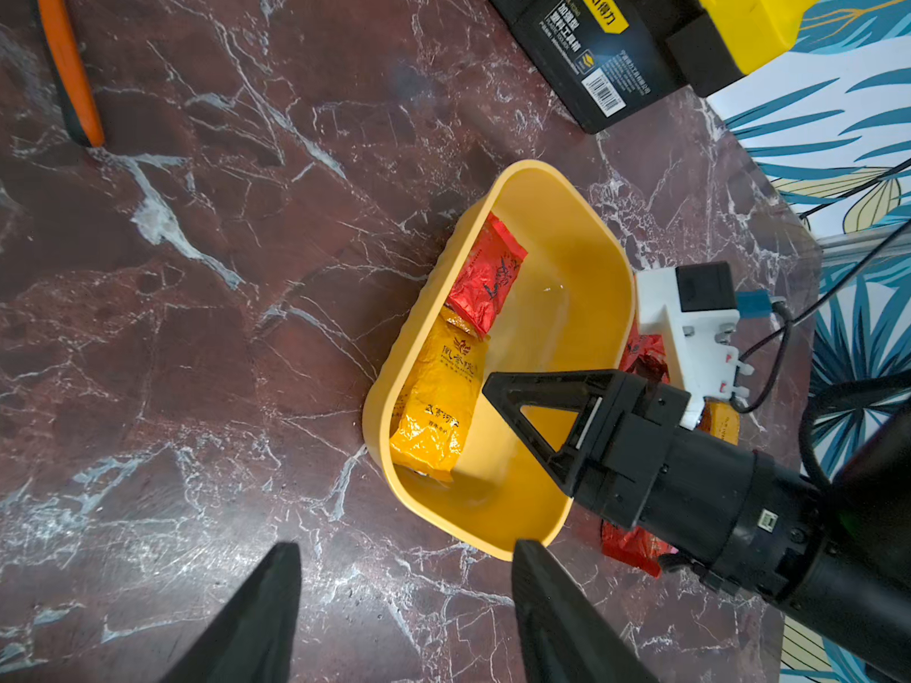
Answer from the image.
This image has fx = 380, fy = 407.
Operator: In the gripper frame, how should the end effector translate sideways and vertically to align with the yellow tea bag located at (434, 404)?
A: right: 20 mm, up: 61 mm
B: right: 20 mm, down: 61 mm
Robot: B
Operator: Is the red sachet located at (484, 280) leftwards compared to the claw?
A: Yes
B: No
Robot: B
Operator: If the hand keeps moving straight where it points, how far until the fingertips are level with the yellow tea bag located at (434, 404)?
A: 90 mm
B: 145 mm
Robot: B
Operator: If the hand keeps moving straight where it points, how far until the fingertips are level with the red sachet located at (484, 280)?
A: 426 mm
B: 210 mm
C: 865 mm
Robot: B
